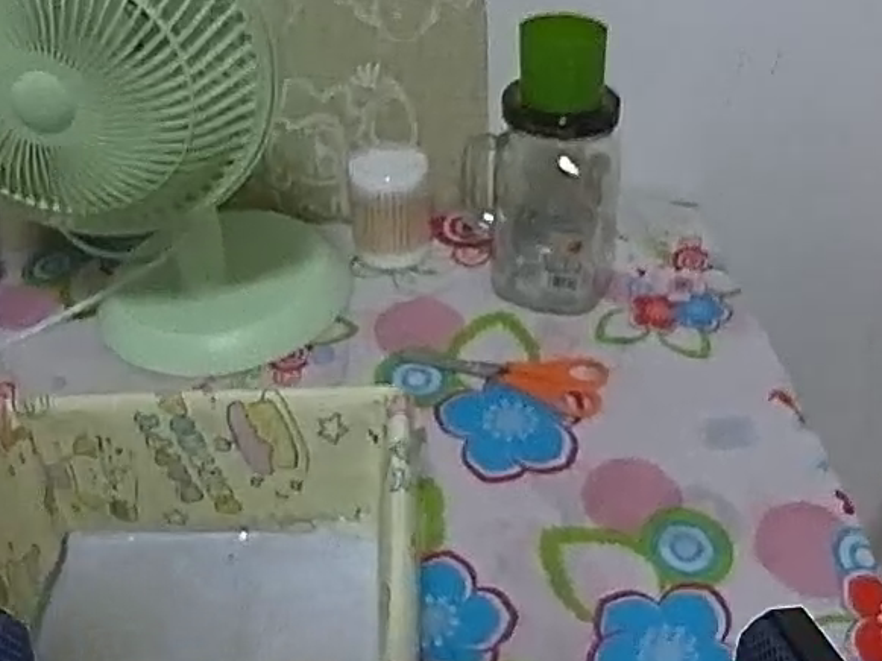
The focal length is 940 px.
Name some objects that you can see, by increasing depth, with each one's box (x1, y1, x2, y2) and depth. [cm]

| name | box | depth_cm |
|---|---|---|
| glass jar | [463, 84, 621, 315] | 55.0 |
| orange scissors | [446, 356, 610, 422] | 55.3 |
| cotton swab container | [346, 147, 430, 270] | 62.2 |

